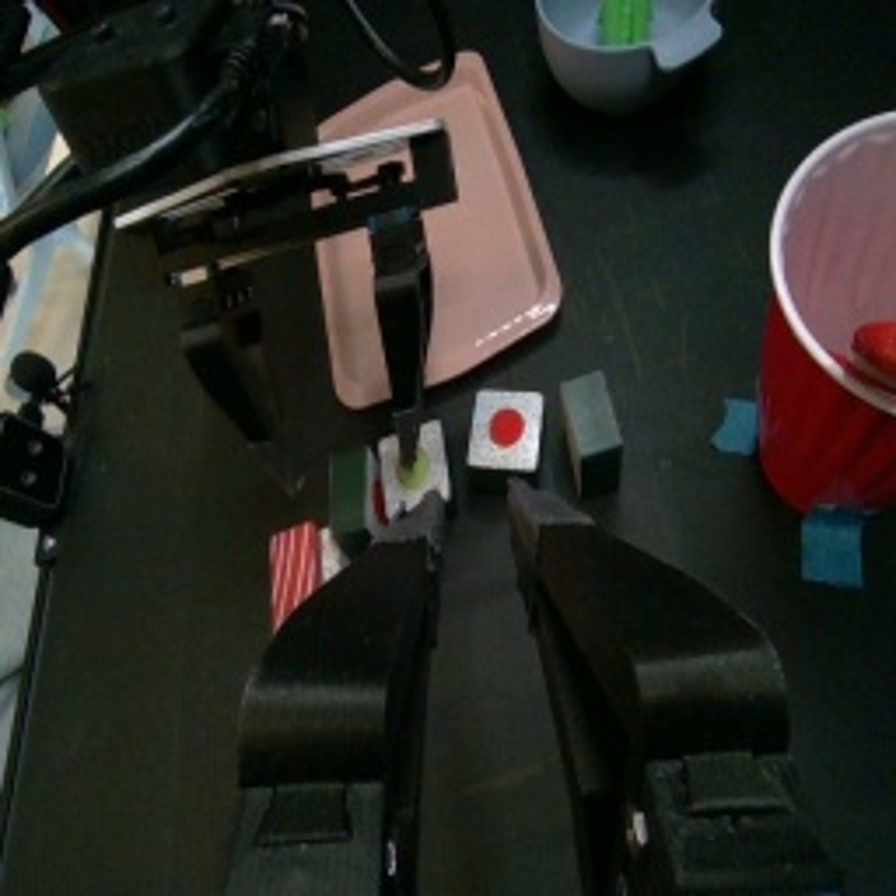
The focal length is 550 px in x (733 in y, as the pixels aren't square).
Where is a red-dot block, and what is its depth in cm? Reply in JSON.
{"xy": [505, 435], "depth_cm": 29.9}
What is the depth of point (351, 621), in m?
0.084
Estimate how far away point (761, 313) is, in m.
0.319
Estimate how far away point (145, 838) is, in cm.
28.4
